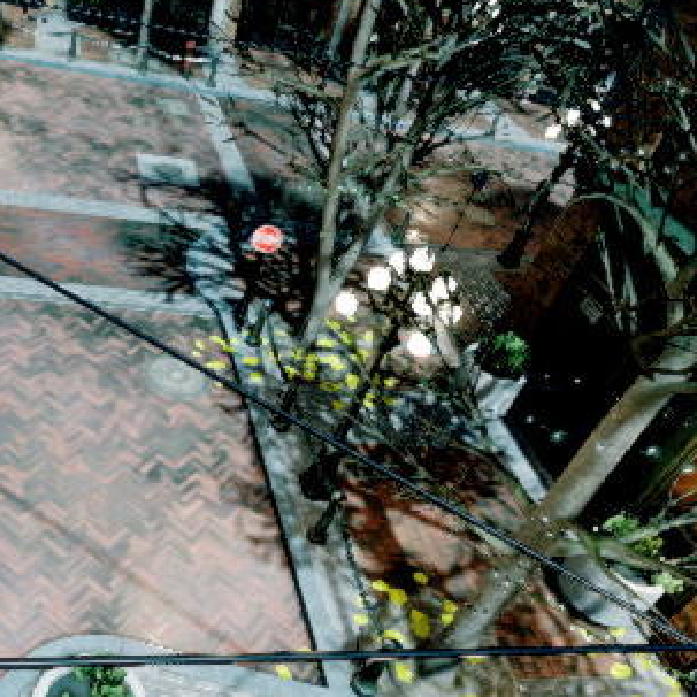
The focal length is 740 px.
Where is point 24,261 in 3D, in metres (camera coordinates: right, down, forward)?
(-5.64, -1.53, 12.06)

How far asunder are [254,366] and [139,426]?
2387 mm

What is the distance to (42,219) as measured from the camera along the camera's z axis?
13.3 meters

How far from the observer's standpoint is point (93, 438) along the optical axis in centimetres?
938

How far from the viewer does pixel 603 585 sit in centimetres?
939

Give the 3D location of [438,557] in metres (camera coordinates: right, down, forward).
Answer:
(1.07, 2.74, 9.76)

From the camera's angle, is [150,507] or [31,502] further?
[150,507]

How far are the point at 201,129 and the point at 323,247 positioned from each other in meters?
9.62

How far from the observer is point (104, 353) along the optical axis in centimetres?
1088

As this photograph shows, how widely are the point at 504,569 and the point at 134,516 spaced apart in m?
4.29

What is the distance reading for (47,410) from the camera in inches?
373

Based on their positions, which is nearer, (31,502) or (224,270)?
(31,502)

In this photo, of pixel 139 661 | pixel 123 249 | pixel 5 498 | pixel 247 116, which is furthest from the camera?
pixel 247 116

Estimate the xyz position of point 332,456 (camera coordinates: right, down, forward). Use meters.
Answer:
(-0.27, 1.39, 9.38)

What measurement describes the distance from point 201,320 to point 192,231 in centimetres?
312

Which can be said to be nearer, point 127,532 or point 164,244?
point 127,532

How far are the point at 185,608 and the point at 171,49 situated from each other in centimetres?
2038

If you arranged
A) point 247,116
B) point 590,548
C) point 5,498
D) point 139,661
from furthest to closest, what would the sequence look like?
point 247,116 → point 5,498 → point 590,548 → point 139,661

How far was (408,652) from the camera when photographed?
2.34 meters

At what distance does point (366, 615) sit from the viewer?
8.55 m

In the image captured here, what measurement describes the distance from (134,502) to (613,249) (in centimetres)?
746

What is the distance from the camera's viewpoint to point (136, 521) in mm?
8569

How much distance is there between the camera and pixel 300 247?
15713mm
